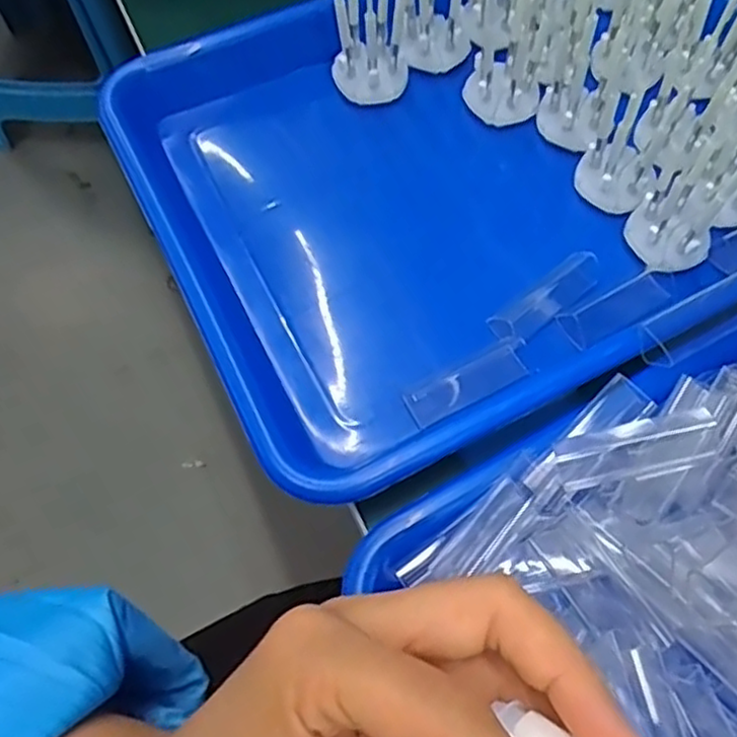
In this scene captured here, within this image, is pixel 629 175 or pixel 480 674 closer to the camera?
pixel 480 674

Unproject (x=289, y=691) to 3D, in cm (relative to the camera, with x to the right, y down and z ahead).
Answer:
(-1.7, 7.2, 16.2)

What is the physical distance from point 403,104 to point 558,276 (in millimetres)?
132

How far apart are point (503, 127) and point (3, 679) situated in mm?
315

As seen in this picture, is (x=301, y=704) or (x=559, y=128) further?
(x=559, y=128)

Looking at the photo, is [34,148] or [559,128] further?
[34,148]

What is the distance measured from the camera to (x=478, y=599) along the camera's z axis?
0.182m

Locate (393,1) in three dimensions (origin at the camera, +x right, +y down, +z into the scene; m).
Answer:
(0.014, -0.180, 0.351)

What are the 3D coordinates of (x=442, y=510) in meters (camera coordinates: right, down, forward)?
(0.028, 0.051, 0.257)

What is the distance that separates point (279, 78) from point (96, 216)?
1.231m

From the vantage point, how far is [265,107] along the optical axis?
0.383 m

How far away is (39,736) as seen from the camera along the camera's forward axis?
0.210m

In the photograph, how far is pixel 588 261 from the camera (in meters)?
0.314

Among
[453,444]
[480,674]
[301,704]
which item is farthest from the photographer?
[453,444]

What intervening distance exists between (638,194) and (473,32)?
0.129 meters

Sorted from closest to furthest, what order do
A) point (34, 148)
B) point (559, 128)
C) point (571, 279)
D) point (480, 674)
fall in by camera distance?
1. point (480, 674)
2. point (571, 279)
3. point (559, 128)
4. point (34, 148)

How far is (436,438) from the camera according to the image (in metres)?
0.269

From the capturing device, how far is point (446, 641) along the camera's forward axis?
7.11 inches

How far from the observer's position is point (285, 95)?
38.5cm

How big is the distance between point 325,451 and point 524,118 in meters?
0.201

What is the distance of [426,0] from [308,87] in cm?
7.5

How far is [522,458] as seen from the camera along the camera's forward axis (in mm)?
251

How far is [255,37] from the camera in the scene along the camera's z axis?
37.1 centimetres
